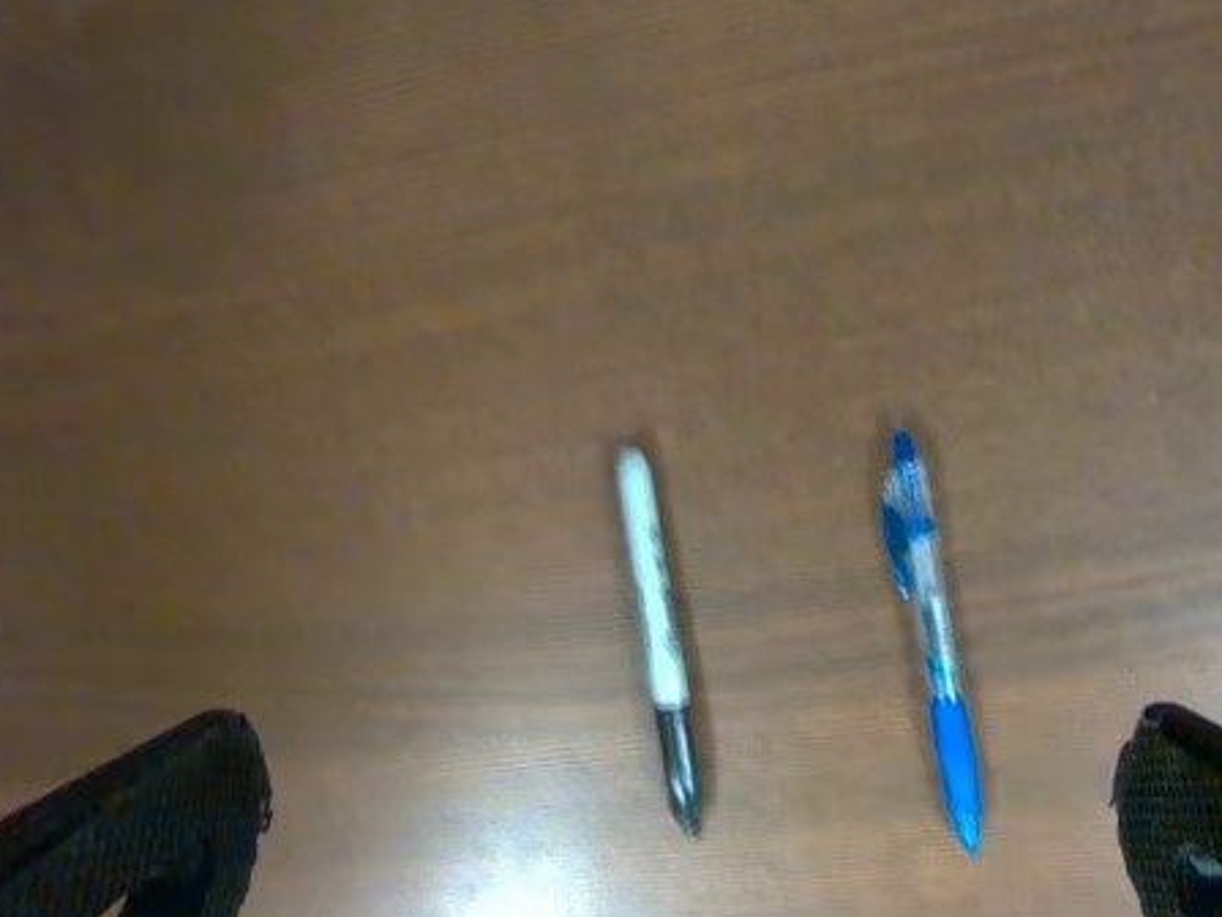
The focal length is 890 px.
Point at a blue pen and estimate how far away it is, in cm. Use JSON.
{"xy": [909, 522], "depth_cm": 28.0}
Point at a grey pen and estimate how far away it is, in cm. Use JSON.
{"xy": [661, 634], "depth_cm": 29.7}
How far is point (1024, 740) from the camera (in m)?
0.292
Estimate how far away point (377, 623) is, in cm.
32.2
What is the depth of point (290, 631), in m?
0.329
